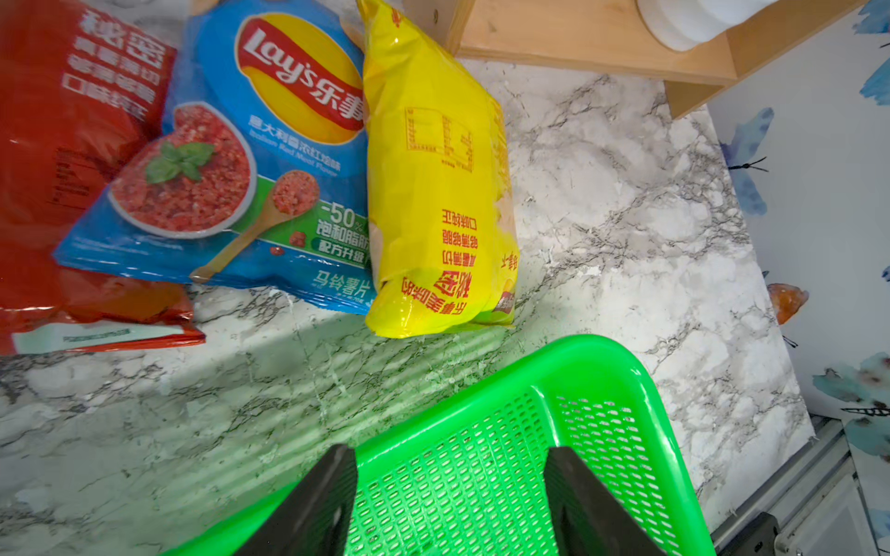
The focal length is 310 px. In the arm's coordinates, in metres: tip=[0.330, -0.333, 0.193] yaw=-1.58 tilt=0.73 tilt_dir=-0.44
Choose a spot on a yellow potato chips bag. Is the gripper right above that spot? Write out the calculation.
Yellow potato chips bag: pixel (440, 195)
Where the gripper would land: (375, 388)
Gap right in the picture ≈ 0.019 m
Gap up in the picture ≈ 0.113 m
Picture right, in the arm's axes = (cos(yaw), sin(yaw)) = (cos(-1.58), sin(-1.58)) = (-0.009, -1.000)
Picture up, in the arm's axes = (-sin(yaw), cos(yaw)) = (1.000, -0.009)
Move = gap right × picture right + gap up × picture up = 0.019 × (-0.009, -1.000) + 0.113 × (1.000, -0.009) = (0.113, -0.020) m
Goal = tip + move = (0.330, -0.333) + (0.113, -0.020) = (0.443, -0.353) m
Distance to move = √(0.113² + (-0.020)²) = 0.115 m
Lined up (within 0.02 m)? 0.115 ≥ 0.02, so no
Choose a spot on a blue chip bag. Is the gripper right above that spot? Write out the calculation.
Blue chip bag: pixel (236, 205)
Where the gripper would land: (375, 388)
Gap right in the picture ≈ -0.088 m
Gap up in the picture ≈ 0.102 m
Picture right, in the arm's axes = (cos(yaw), sin(yaw)) = (cos(-1.58), sin(-1.58)) = (-0.009, -1.000)
Picture up, in the arm's axes = (-sin(yaw), cos(yaw)) = (1.000, -0.009)
Move = gap right × picture right + gap up × picture up = -0.088 × (-0.009, -1.000) + 0.102 × (1.000, -0.009) = (0.103, 0.087) m
Goal = tip + move = (0.330, -0.333) + (0.103, 0.087) = (0.433, -0.246) m
Distance to move = √(0.103² + 0.087²) = 0.135 m
Lined up (within 0.02 m)? 0.135 ≥ 0.02, so no
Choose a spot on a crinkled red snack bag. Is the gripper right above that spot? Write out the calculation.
Crinkled red snack bag: pixel (85, 70)
Where the gripper would land: (375, 388)
Gap right in the picture ≈ -0.164 m
Gap up in the picture ≈ 0.165 m
Picture right, in the arm's axes = (cos(yaw), sin(yaw)) = (cos(-1.58), sin(-1.58)) = (-0.009, -1.000)
Picture up, in the arm's axes = (-sin(yaw), cos(yaw)) = (1.000, -0.009)
Move = gap right × picture right + gap up × picture up = -0.164 × (-0.009, -1.000) + 0.165 × (1.000, -0.009) = (0.166, 0.163) m
Goal = tip + move = (0.330, -0.333) + (0.166, 0.163) = (0.496, -0.170) m
Distance to move = √(0.166² + 0.163²) = 0.233 m
Lined up (within 0.02 m)? 0.233 ≥ 0.02, so no
